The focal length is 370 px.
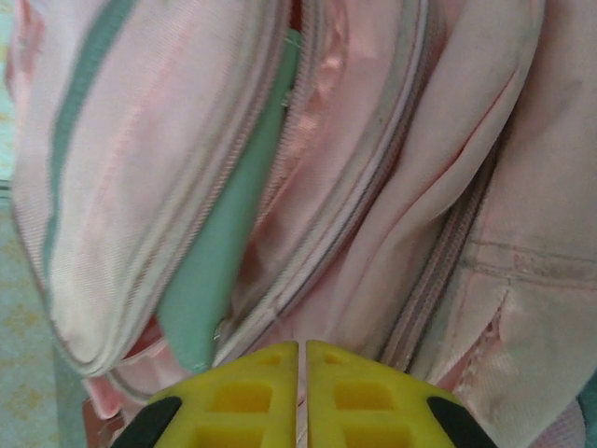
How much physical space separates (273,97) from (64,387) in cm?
65.7

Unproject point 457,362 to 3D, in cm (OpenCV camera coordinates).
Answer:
(4.0, 3.7, 9.3)

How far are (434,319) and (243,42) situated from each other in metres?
0.089

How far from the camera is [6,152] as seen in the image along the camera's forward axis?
0.655 meters

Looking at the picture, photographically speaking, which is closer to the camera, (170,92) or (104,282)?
(170,92)

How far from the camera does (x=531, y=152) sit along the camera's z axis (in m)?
0.089

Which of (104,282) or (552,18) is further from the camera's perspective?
(104,282)

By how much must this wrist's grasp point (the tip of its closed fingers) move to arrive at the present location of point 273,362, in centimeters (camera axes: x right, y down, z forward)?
(-0.7, -0.4, -1.4)

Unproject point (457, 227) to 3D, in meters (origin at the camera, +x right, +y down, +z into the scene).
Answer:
(0.042, 0.002, 0.097)

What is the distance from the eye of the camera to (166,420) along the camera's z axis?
0.190 feet

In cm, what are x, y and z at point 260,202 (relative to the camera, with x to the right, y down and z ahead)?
(-1.2, -0.6, 10.9)

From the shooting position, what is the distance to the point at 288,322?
4.66 inches

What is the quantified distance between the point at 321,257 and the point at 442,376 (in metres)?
0.045

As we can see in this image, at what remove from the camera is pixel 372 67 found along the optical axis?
0.310ft

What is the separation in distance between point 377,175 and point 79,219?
0.110 m

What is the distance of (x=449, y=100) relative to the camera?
0.088 meters

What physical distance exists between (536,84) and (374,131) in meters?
0.040

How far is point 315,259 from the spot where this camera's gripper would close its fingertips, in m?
0.028

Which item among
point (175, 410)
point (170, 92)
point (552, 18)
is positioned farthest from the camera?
point (170, 92)

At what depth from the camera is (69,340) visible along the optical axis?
0.544ft

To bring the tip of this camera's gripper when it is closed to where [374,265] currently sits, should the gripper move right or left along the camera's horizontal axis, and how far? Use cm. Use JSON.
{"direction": "right", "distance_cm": 1.9}

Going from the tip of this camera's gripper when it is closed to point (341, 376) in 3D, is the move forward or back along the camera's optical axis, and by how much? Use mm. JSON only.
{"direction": "back", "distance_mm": 22}

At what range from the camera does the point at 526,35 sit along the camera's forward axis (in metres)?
0.080

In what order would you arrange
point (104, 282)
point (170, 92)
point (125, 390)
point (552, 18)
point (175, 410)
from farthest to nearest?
point (125, 390) > point (104, 282) > point (170, 92) > point (552, 18) > point (175, 410)

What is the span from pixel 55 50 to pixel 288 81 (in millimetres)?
127

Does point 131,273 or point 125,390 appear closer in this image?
point 131,273

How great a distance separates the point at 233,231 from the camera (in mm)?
106
